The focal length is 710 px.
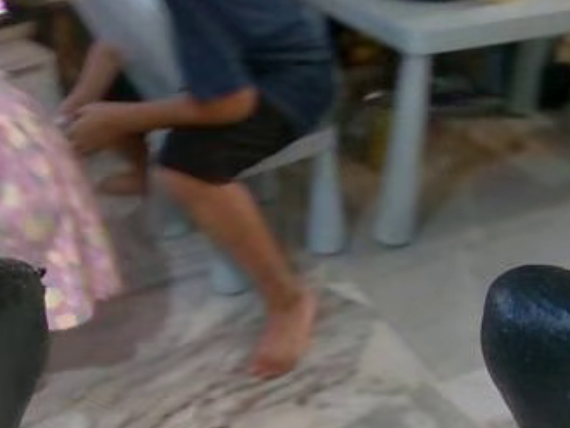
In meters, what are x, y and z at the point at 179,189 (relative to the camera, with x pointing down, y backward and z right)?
(-0.038, -1.122, -0.171)

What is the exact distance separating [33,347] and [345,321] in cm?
125.4

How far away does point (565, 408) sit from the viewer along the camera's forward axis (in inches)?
3.38

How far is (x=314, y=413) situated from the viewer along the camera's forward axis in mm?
1135

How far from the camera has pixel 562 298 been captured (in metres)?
0.092

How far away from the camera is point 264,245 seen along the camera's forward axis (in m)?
1.211

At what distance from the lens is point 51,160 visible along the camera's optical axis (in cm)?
100.8

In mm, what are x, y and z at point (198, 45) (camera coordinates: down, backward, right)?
(-256, -1088, -135)

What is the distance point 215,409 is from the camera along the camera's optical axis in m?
1.138

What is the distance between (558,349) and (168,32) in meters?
1.061

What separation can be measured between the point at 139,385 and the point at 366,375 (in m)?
0.391

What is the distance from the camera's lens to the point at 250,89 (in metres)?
1.142

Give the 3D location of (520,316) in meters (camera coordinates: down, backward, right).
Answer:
(0.014, -0.097, 0.032)

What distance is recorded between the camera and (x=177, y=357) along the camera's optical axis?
1.240 meters

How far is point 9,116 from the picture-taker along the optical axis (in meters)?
0.963

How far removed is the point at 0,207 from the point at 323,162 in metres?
0.661
